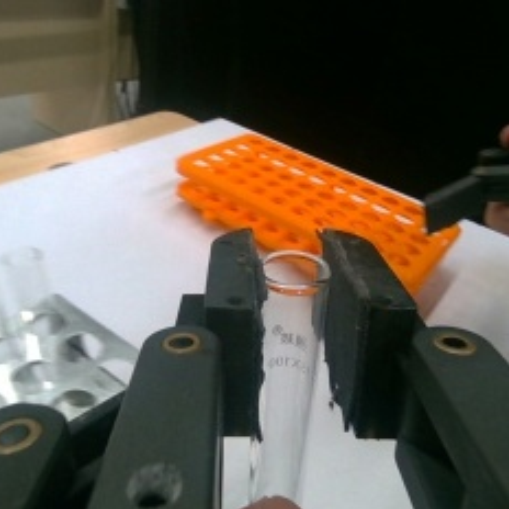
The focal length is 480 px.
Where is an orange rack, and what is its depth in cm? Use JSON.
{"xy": [257, 185], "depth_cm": 42.6}
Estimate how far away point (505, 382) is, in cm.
6.5
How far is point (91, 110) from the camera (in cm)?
185.8
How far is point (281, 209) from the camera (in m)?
0.398
